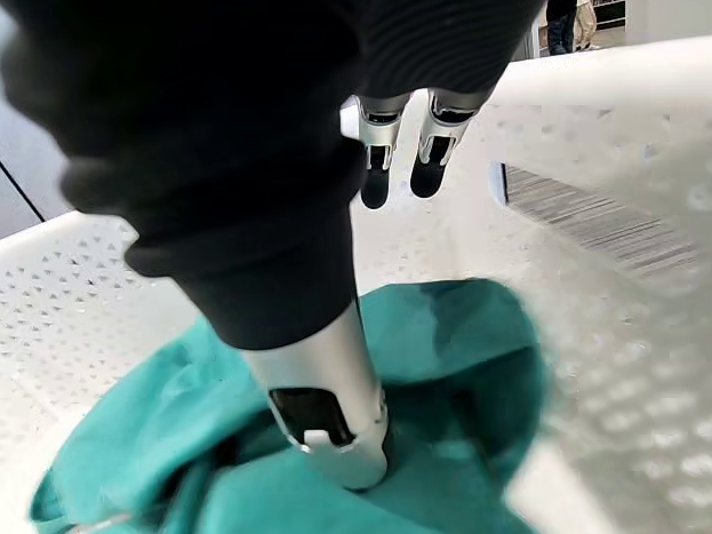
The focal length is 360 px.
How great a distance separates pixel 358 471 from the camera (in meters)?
0.087

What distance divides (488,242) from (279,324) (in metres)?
0.211

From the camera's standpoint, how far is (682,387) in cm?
13.2

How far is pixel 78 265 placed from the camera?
0.803 feet

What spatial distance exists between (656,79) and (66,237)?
1.015 ft

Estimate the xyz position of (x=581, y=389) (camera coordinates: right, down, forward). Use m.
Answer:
(0.113, 0.062, 0.184)

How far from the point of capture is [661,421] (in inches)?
5.66

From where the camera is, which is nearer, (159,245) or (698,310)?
(159,245)

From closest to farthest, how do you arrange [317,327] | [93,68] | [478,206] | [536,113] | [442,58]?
1. [93,68]
2. [317,327]
3. [442,58]
4. [536,113]
5. [478,206]

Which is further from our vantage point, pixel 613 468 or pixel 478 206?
pixel 478 206

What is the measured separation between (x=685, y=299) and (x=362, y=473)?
0.118m

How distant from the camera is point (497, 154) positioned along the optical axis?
0.205 meters

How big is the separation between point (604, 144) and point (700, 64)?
35 mm

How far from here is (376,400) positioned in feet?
0.268

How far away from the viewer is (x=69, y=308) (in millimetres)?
253

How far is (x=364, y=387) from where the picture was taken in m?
0.076

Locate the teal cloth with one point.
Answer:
[450, 340]

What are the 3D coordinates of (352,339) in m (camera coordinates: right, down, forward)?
(-0.001, 0.014, 0.068)
